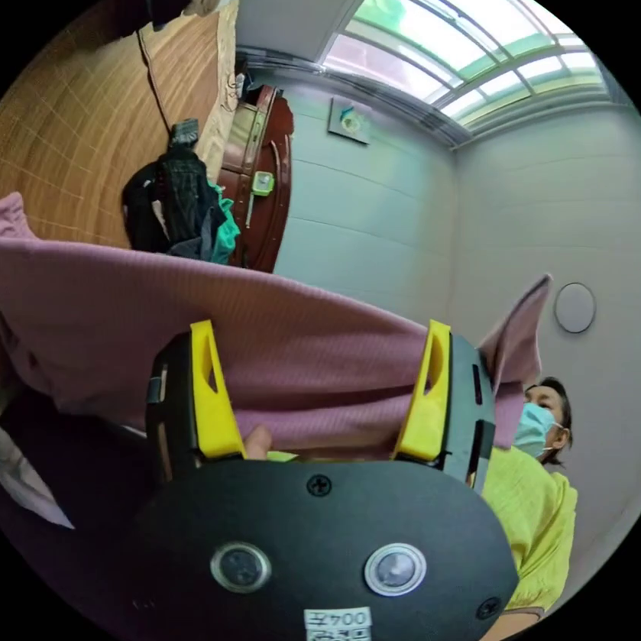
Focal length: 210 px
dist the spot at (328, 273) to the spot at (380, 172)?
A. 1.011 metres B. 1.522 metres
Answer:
B.
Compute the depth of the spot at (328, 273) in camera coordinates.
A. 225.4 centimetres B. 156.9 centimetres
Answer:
A.
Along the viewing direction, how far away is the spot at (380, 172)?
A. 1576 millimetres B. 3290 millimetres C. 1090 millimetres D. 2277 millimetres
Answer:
D.
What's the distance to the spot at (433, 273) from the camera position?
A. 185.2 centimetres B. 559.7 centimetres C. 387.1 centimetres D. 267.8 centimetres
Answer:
D.
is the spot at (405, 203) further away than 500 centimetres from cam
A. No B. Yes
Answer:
A.
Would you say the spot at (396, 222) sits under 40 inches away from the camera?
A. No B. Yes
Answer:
A.
